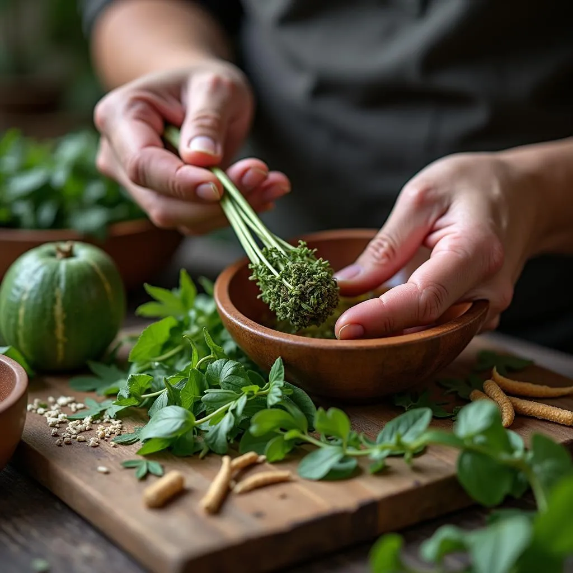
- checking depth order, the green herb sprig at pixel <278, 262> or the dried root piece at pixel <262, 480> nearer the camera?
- the dried root piece
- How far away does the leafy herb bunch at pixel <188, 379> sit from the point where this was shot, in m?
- 0.583 meters
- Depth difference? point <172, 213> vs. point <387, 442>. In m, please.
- 0.170 meters
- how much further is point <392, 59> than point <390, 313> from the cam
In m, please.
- 0.215 meters
